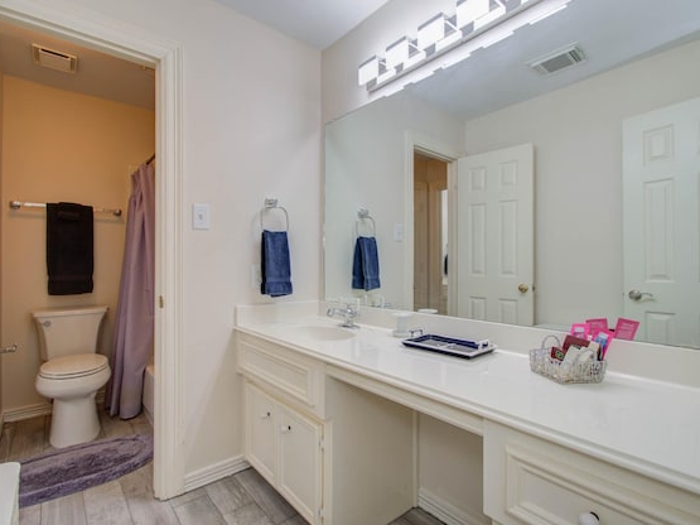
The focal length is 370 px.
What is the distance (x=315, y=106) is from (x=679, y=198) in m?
1.77

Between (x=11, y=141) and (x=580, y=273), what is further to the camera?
(x=11, y=141)

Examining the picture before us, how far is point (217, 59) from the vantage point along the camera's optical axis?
5.94 feet

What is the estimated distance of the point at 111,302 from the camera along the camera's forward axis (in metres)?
2.84

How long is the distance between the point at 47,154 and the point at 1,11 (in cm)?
156

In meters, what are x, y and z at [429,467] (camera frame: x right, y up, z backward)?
(0.34, -0.87, -1.60)

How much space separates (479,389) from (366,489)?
770mm

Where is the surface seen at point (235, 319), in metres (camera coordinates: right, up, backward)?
(-0.58, -0.29, -1.87)

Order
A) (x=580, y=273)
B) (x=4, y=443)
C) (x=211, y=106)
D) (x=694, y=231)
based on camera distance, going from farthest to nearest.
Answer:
(x=4, y=443)
(x=211, y=106)
(x=580, y=273)
(x=694, y=231)

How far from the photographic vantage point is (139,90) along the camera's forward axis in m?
2.62

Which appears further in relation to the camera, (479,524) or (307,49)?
(307,49)

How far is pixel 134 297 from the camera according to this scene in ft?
8.30

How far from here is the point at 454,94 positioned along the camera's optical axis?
5.16 feet

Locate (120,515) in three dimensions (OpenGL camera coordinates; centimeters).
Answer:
(-96, -106, -156)

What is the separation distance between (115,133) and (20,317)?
4.80ft

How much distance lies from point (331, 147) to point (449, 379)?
1551 millimetres

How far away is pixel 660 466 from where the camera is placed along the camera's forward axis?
2.01 feet

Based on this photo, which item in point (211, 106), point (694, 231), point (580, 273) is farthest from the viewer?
point (211, 106)

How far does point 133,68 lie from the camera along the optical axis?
230 cm

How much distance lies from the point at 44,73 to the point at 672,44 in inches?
128

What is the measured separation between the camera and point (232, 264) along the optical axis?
1863 millimetres

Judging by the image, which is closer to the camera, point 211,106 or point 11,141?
point 211,106

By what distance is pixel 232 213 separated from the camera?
186 cm
